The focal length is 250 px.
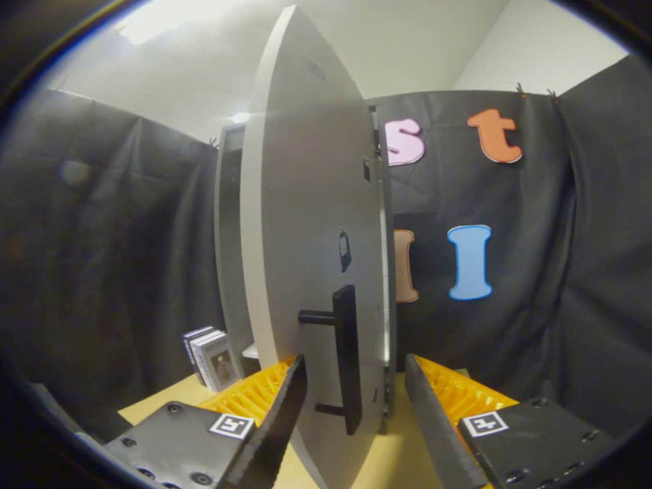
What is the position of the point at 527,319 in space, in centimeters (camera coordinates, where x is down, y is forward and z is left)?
(34.6, 75.2, -81.6)

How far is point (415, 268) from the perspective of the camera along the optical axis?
99.0 centimetres

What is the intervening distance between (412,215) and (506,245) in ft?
1.36

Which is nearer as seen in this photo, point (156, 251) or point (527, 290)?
point (527, 290)

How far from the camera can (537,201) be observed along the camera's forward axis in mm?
724

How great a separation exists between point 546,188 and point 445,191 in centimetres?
43.7

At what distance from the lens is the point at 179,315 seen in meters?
0.98

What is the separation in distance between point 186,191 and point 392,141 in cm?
101.8

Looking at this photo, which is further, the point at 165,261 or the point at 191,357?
the point at 165,261

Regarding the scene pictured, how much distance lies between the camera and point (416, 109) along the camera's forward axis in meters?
0.97

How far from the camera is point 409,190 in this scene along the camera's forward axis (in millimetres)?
1003

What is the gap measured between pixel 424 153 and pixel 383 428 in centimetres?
116.1

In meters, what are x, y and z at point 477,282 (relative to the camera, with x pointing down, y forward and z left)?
(0.169, 0.860, -0.593)

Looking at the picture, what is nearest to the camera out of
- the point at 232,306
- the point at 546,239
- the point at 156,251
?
the point at 232,306

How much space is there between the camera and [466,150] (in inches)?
34.30

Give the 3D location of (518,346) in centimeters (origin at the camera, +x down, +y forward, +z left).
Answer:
(49.5, 76.4, -80.6)

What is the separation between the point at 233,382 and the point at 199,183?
1.08 m

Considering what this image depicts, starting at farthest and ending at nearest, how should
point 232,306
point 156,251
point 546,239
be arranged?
point 156,251, point 546,239, point 232,306

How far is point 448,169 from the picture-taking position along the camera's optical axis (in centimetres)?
91.6

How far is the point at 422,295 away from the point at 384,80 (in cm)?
166.8

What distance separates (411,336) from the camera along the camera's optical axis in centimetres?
99.6

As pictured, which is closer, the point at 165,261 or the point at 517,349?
the point at 517,349

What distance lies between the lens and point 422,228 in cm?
97.6
